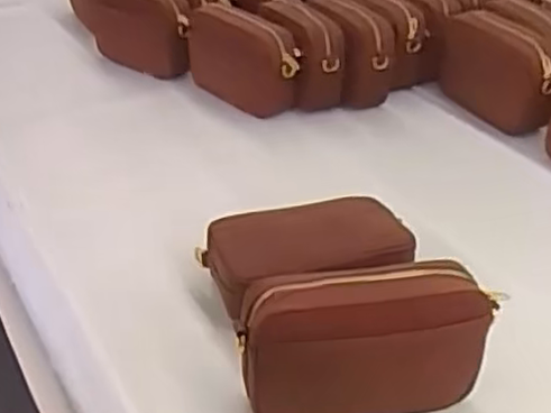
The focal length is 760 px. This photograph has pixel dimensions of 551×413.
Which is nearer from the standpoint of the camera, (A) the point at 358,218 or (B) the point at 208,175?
(A) the point at 358,218

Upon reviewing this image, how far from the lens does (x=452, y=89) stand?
44.57 inches

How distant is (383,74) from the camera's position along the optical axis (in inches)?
44.78

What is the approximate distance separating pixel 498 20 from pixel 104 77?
597 millimetres

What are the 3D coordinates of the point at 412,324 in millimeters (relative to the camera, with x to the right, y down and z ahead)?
(102, 89, 577)

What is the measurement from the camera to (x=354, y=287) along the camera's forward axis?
57.8 centimetres

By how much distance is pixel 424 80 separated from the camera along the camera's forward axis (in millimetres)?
1151

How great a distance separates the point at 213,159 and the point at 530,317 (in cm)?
41.6

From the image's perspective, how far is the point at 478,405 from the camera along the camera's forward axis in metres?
0.654

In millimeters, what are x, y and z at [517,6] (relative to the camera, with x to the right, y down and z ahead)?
(339, -279, 1131)

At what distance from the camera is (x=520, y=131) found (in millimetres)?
1076

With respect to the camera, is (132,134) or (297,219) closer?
(297,219)

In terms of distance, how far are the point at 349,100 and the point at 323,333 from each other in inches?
25.32

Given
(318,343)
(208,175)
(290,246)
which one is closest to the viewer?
(318,343)

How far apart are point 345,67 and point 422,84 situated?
0.123 metres

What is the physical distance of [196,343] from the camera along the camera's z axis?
715 mm

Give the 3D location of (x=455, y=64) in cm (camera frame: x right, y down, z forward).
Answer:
(25.1, -19.8, 112.0)

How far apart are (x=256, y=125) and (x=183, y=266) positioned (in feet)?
1.116

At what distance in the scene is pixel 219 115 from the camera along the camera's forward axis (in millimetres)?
1109

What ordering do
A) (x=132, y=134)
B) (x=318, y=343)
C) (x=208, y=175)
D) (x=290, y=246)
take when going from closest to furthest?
(x=318, y=343) → (x=290, y=246) → (x=208, y=175) → (x=132, y=134)

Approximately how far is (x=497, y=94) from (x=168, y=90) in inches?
18.73

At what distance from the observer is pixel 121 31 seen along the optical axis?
1.234m

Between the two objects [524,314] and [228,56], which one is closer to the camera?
[524,314]
